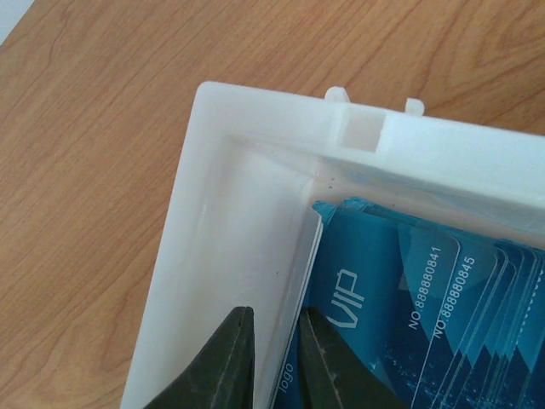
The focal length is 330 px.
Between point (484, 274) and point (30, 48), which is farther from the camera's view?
point (30, 48)

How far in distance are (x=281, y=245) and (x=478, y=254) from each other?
61 millimetres

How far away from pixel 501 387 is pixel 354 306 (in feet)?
0.15

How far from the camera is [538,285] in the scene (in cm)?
9.2

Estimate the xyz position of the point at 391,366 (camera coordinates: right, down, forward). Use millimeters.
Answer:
(39, 52, 106)

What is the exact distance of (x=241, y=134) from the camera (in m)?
0.07

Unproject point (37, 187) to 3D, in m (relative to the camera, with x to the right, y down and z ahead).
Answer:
(-0.141, -0.011, 0.200)

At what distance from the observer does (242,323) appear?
82 millimetres

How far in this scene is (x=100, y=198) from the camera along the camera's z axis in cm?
18.1

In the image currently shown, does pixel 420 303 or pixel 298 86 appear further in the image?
pixel 298 86

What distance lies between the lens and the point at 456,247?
0.326 feet

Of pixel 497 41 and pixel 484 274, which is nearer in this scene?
pixel 484 274

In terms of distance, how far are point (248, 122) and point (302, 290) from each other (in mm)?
72

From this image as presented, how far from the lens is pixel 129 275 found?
0.17m

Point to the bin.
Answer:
(212, 221)

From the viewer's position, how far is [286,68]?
0.14m

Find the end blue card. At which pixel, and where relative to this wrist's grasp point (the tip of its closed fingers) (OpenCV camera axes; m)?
(375, 315), offset (0.033, 0.001, 0.013)

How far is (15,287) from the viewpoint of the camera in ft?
0.67
